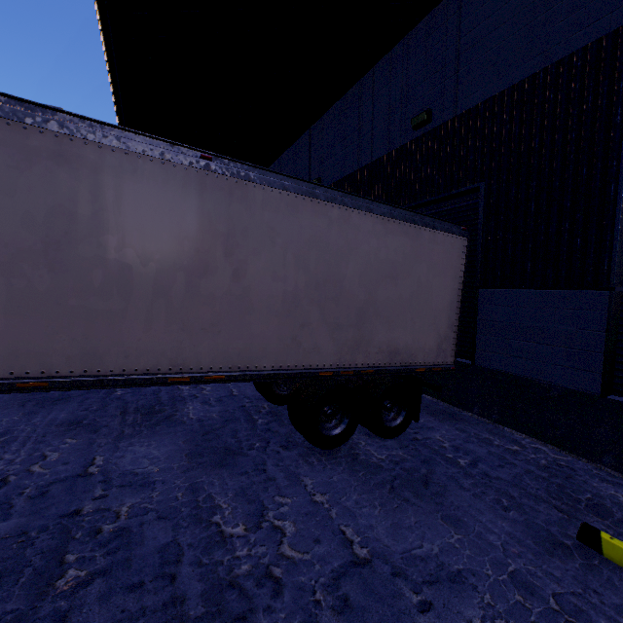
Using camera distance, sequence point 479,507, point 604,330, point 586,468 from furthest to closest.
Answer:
point 586,468, point 604,330, point 479,507

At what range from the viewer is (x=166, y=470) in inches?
165

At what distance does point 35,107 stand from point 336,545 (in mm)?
5259

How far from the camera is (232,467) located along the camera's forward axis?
4363 mm

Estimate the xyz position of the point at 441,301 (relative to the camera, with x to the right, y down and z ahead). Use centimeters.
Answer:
(245, -19, 588)

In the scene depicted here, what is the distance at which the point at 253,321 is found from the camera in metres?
4.21

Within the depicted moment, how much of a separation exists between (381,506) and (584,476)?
3.48 meters

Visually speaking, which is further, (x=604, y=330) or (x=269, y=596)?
(x=604, y=330)

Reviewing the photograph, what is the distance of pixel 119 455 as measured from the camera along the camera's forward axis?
449 cm

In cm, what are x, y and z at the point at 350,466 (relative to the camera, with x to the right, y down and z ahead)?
(58, 229, 459)

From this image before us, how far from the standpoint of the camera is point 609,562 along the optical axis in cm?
314

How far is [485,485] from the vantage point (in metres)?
4.34

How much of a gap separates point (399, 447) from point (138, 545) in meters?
3.91

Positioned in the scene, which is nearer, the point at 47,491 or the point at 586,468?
the point at 47,491

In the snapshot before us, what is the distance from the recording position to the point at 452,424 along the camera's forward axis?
643cm

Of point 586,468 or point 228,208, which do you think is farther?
point 586,468

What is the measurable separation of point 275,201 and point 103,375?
2963 mm

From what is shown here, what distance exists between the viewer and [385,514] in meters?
3.62

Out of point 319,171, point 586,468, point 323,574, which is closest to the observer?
point 323,574

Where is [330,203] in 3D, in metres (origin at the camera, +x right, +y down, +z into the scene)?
(0.28, -1.59, 4.61)

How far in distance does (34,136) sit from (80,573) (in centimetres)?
402

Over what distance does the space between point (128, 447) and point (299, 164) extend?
38.2 ft

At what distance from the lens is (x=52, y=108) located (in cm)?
309
